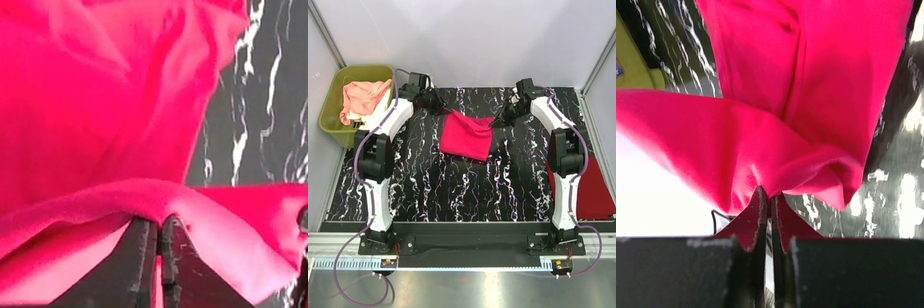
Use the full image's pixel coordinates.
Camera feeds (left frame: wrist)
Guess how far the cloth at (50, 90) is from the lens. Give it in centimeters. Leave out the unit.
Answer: 27.0
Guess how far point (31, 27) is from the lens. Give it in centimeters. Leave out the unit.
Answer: 25.6
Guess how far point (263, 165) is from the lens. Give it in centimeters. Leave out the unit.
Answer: 45.5
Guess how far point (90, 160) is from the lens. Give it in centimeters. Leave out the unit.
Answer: 29.9
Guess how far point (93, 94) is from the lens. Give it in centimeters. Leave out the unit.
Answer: 28.8
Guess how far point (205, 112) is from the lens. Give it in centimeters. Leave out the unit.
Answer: 37.9
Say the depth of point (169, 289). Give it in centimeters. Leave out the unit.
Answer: 8.9
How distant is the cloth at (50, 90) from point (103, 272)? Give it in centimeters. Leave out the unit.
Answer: 18.9
